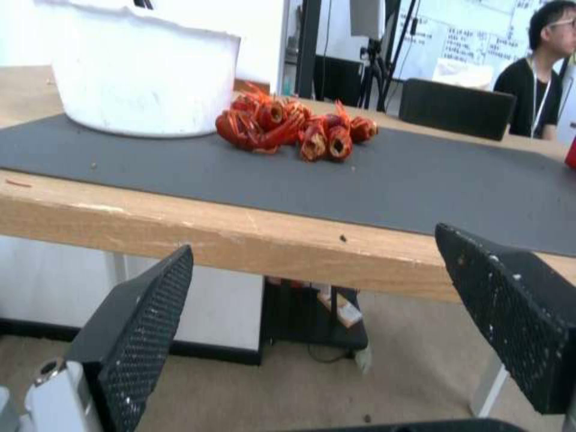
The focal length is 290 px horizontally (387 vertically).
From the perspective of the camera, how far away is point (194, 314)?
101.9 cm

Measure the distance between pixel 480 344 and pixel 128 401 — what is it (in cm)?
159.6

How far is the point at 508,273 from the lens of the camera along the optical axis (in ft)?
0.267

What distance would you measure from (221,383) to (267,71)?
2.502 ft

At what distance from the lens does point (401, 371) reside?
3.724 feet

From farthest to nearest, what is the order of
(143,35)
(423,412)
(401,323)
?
(401,323) > (423,412) > (143,35)

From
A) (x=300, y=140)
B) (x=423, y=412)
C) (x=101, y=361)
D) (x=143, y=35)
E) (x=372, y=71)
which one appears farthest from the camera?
(x=372, y=71)

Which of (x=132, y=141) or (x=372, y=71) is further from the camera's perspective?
(x=372, y=71)

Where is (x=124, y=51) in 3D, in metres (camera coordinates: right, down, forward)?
(-0.145, -0.116, 0.260)

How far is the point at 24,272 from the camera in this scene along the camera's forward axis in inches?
38.90

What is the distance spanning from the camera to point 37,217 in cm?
18.0

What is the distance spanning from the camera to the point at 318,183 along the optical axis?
26.5 centimetres

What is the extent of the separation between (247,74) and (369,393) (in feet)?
2.932

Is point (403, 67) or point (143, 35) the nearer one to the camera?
point (143, 35)

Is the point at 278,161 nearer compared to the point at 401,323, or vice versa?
the point at 278,161

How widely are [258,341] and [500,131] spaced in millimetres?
854

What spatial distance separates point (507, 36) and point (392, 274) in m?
3.061

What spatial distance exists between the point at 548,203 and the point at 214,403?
36.24 inches

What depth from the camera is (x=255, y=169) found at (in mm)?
271

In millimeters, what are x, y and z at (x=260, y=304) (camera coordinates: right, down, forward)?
(-84, 210, 1006)

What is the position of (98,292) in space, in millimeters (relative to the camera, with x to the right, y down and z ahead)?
(-645, 179, 1006)

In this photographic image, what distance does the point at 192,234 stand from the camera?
18.2 cm

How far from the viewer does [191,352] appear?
104.8 cm
